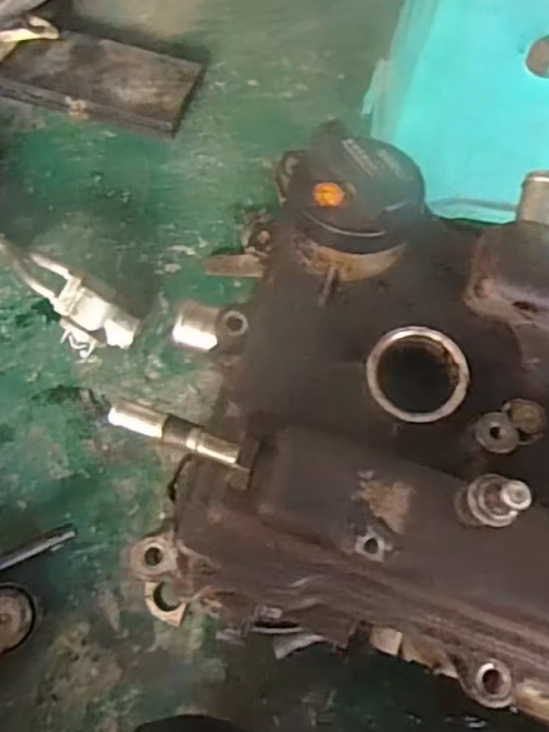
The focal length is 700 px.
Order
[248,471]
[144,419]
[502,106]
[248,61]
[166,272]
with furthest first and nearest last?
[248,61]
[166,272]
[502,106]
[144,419]
[248,471]

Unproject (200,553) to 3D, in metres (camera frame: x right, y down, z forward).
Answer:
(-0.029, 0.072, 0.277)

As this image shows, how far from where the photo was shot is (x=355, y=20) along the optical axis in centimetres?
117.0

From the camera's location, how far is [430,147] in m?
0.79

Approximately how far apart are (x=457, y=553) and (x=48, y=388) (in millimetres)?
727

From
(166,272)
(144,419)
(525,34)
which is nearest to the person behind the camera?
(144,419)

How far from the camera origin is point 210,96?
1.08m

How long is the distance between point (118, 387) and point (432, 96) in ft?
1.67

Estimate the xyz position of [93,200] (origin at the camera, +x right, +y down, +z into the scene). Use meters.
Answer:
(-0.269, -0.245, 0.998)

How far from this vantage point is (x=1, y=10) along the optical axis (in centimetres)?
99.6

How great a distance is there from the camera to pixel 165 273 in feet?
3.09

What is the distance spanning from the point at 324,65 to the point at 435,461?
1.00 m

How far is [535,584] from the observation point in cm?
23.1

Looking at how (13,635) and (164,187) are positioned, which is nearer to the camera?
(13,635)

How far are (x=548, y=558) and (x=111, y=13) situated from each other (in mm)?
1200

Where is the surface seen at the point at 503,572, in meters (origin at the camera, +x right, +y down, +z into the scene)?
(0.072, 0.065, 0.232)

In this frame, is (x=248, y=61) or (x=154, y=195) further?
(x=248, y=61)

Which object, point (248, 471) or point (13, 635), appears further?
point (13, 635)

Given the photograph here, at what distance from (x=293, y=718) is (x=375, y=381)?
23.17 inches

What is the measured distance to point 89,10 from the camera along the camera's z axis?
114.3 centimetres

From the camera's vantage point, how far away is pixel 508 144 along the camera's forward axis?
2.479 feet

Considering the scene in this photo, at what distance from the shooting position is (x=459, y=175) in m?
0.79

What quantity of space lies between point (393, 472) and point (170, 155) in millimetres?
888
